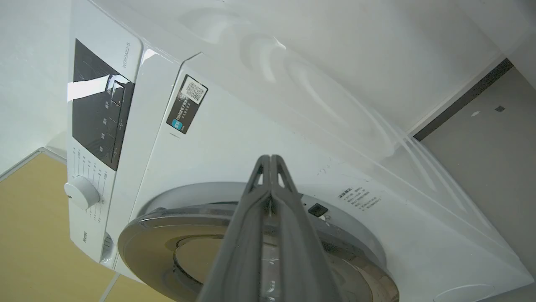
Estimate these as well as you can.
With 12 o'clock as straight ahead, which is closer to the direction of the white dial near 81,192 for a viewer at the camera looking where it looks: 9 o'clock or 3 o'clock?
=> 9 o'clock.
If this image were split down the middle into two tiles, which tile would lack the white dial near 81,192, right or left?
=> Right.
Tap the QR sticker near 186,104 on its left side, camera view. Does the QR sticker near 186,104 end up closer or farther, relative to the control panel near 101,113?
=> Farther.
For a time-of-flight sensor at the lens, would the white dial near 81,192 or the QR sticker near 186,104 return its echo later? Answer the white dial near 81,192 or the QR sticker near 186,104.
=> The white dial.
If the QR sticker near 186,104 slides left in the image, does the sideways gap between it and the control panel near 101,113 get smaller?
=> Yes.
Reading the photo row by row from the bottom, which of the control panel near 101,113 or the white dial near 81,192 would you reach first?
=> The white dial.
